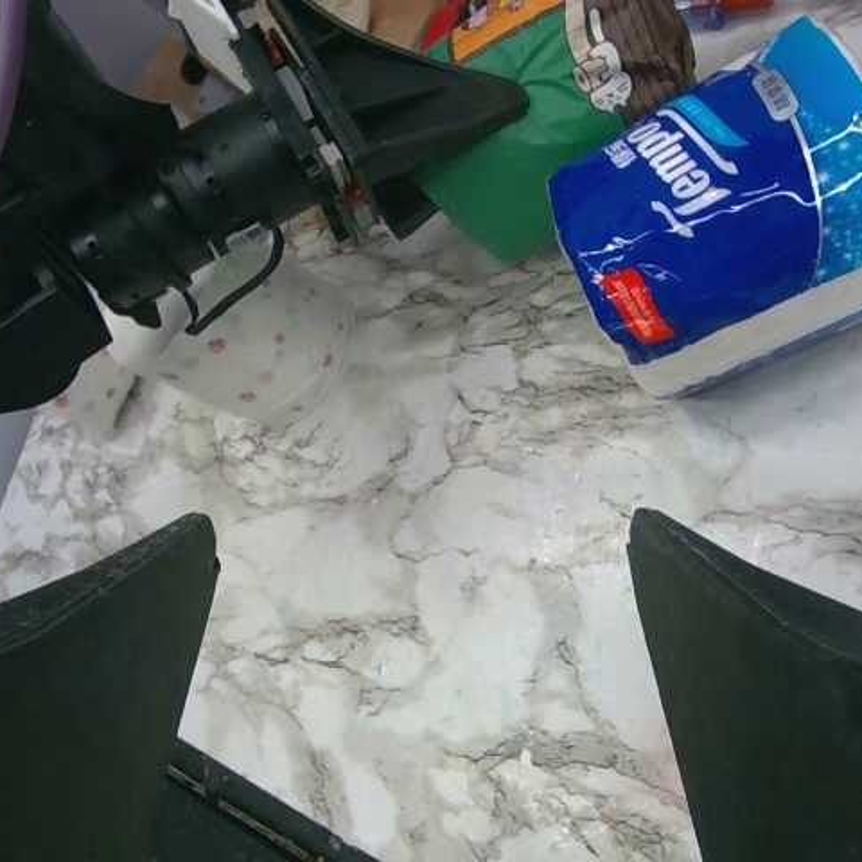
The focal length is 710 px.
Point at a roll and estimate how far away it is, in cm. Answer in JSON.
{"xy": [756, 219], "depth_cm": 23.2}
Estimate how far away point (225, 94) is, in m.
0.654
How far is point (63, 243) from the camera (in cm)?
28.8
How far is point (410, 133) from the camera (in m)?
0.300
